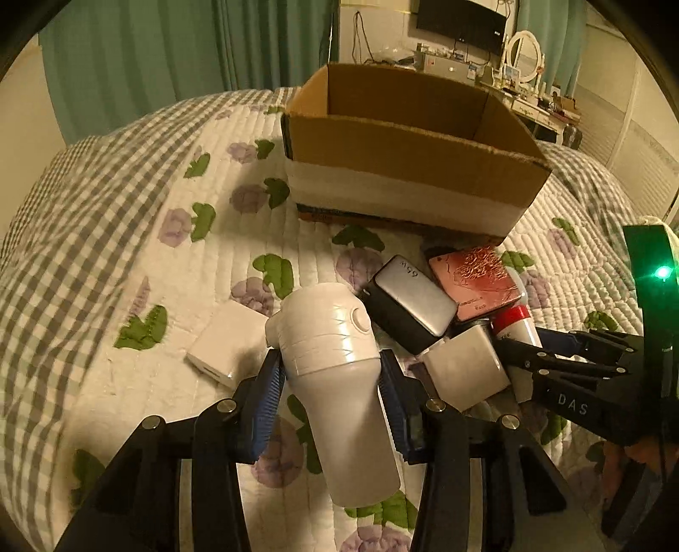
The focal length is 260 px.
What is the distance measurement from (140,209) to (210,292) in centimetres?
11.6

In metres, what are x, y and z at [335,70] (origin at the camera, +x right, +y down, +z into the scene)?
(0.007, -0.261, 0.228)

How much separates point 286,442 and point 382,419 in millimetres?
67

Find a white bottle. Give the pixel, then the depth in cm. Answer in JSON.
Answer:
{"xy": [335, 374], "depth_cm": 9.1}

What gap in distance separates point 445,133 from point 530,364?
30.1cm

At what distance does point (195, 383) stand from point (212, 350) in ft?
0.090

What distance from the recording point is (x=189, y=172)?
0.242 m

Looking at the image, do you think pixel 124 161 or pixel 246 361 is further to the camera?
pixel 124 161

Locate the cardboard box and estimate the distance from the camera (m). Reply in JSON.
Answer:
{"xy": [407, 149], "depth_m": 0.147}

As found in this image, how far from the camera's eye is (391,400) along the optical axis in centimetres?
8.8

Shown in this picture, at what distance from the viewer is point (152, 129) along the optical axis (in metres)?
0.246

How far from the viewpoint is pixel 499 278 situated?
0.190m

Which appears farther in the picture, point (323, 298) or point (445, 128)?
point (445, 128)

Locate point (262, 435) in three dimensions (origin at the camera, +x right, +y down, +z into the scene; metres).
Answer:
(-0.021, 0.045, 0.071)

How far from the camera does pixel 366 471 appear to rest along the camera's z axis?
0.271 feet

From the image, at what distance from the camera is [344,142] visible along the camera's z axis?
153 mm

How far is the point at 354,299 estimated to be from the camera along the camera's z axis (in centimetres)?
11.1

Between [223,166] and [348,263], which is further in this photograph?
[223,166]

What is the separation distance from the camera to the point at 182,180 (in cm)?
23.4
